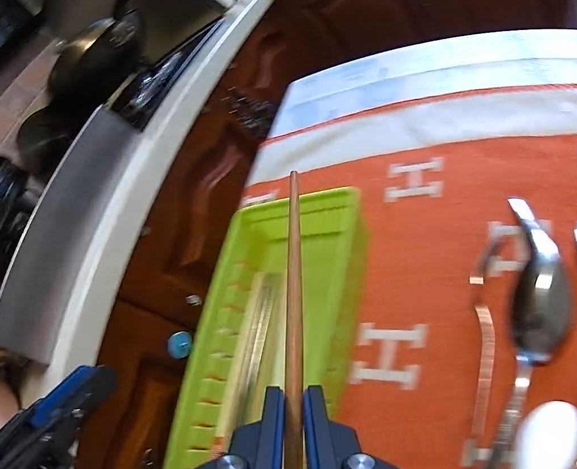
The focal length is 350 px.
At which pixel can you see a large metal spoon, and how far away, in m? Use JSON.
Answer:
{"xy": [541, 301], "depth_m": 0.154}

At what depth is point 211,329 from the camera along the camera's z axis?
26.8 cm

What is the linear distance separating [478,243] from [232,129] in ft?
1.584

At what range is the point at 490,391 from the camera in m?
0.164

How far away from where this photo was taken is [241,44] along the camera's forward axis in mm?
617

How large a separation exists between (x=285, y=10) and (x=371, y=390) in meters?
0.915

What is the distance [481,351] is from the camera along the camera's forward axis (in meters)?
0.180

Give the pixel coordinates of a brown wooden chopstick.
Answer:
(293,278)

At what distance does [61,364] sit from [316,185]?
1.092 ft

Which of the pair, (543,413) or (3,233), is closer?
(543,413)

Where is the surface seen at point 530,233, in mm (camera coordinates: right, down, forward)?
(156, -9, 185)

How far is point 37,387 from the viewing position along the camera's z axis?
0.326 metres

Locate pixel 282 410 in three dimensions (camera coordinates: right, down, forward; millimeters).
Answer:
(-2, 53, 96)

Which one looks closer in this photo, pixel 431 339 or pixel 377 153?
pixel 431 339

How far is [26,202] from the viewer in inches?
17.41

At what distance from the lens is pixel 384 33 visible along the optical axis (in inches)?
30.70

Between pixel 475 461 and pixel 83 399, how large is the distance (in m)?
0.230

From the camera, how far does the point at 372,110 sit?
36.0 cm

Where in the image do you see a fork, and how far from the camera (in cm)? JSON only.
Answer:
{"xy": [485, 346], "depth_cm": 18.0}

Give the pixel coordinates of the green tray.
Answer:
(341,233)

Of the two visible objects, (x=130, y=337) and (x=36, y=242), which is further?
(x=130, y=337)

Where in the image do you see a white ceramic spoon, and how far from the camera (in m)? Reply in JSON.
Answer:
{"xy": [547, 442], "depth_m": 0.119}

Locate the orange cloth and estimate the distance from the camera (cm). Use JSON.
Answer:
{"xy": [431, 369], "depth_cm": 19.3}
